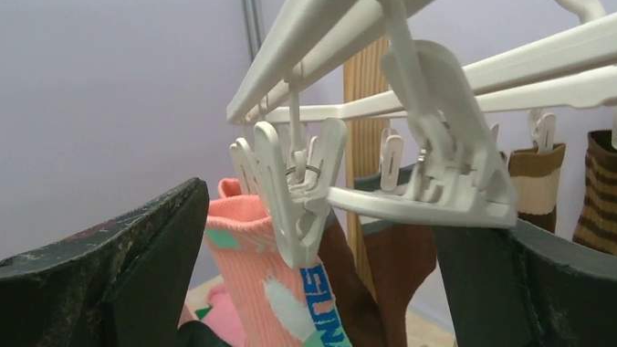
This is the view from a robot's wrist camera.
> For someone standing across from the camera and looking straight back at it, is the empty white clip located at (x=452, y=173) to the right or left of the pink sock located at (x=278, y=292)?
left
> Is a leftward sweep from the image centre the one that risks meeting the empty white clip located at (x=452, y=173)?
no
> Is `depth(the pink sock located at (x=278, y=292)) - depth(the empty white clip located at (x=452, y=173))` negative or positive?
positive
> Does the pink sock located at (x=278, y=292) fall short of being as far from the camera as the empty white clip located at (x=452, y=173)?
no
